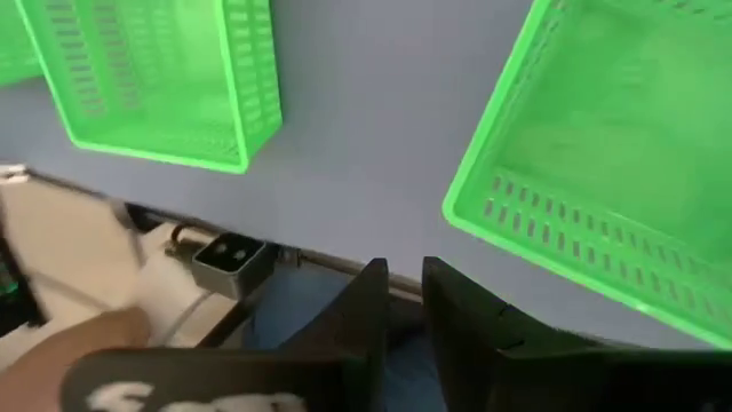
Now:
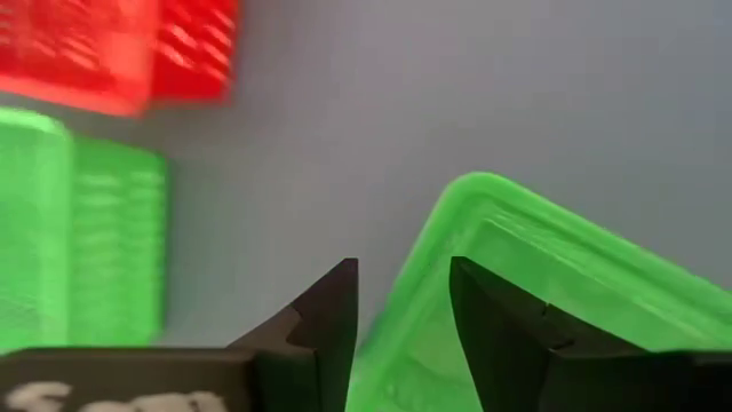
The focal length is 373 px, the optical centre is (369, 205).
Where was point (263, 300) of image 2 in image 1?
[366, 104]
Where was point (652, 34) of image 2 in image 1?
out of view
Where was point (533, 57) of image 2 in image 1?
out of view
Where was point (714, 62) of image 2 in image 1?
out of view
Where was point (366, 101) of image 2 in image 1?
out of view
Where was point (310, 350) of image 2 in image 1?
on the gripper
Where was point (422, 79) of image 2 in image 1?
out of view
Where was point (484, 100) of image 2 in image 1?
out of view
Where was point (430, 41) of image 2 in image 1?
out of view
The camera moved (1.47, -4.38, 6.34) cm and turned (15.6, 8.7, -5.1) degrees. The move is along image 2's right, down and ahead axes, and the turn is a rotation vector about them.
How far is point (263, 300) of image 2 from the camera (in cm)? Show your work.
In image 1: (366, 104)
Lens distortion: small
With the camera's turn undone = (366, 104) rotated by (-15.6, -8.7, 5.1) degrees = (314, 205)
Disparity in y = 205 - 300 = -95 px
Pixels from centre = 205 - 205 = 0 px
Depth = (focal length × move down - pixels from centre × move ahead) / disparity = (373 × (-4.38) - 0 × 6.34) / (-95) = (-1633.74 - 0) / (-95) = -1633.74 / (-95) = 17.2 cm
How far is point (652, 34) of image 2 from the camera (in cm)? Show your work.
In image 1: out of view, so can't triangulate
Depth ≈ 11.4 cm
